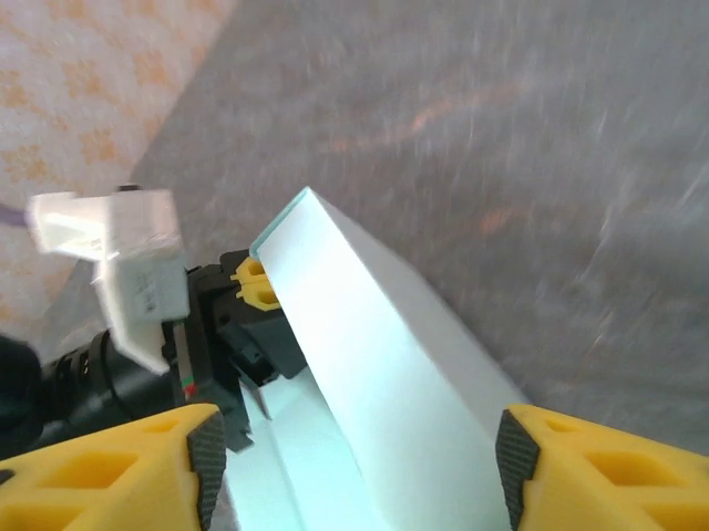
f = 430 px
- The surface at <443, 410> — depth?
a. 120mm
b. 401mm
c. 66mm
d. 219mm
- a
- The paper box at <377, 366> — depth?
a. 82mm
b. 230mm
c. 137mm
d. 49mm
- c
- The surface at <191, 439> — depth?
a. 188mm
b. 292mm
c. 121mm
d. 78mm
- d
